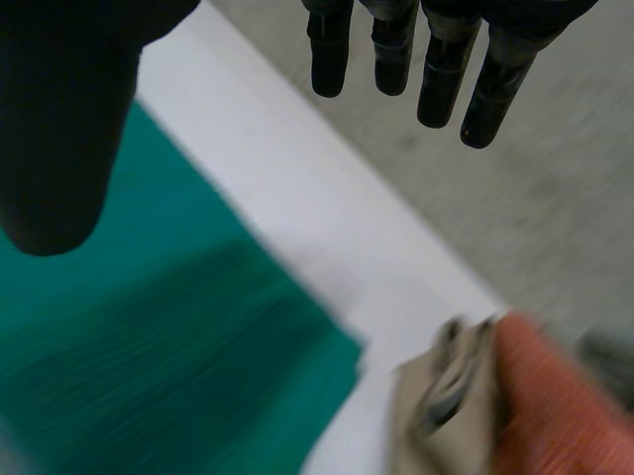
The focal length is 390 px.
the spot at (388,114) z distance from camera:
23.6 in
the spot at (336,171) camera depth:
23.5 in
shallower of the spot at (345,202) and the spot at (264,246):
the spot at (264,246)
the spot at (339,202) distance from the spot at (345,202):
0.7 in
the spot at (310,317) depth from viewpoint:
12.2 in
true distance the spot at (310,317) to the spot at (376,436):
3.9 in
